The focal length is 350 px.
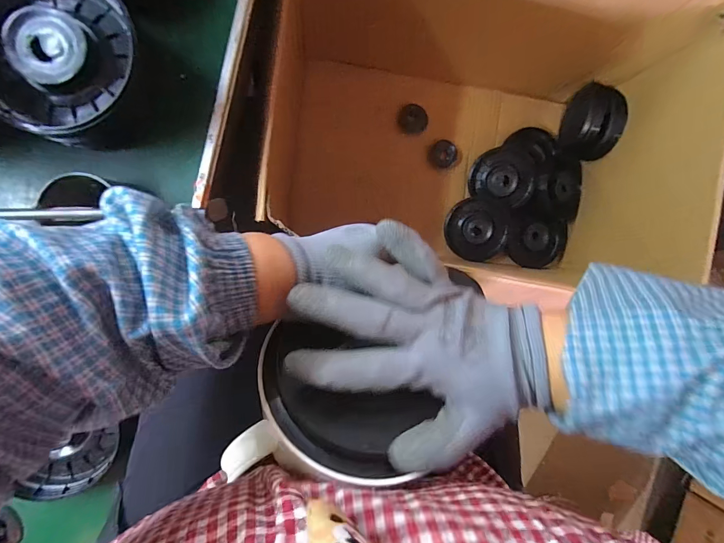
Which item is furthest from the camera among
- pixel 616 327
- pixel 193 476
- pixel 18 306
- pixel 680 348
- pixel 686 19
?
pixel 686 19

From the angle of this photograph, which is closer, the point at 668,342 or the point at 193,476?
the point at 668,342

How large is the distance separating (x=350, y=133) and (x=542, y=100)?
45.5 centimetres

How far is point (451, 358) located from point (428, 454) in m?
0.054

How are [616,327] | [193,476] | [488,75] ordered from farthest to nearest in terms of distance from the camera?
[488,75] → [193,476] → [616,327]

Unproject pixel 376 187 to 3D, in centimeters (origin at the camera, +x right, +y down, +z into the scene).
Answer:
(3.4, -19.8, 82.6)

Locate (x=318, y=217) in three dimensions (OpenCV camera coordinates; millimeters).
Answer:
(-95, -117, 770)

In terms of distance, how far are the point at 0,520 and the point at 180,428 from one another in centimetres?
24.6

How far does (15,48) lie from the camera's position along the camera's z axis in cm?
29.2

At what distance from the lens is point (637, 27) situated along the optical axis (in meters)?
0.623

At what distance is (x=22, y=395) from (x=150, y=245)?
2.90 inches

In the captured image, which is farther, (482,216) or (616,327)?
(482,216)

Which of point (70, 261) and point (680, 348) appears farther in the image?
point (680, 348)

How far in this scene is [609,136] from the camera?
719 mm

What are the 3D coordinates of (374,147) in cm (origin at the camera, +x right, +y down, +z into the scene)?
(3.0, -28.5, 80.9)

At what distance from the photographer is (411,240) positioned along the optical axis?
0.735ft

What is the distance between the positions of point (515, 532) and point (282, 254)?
0.617ft

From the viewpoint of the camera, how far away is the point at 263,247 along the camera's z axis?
0.713ft

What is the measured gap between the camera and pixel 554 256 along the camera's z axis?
0.852 m

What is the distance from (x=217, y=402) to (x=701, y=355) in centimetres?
34.0

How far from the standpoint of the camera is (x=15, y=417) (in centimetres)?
14.0

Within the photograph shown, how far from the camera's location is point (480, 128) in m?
0.801

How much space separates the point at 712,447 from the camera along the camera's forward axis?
183 mm
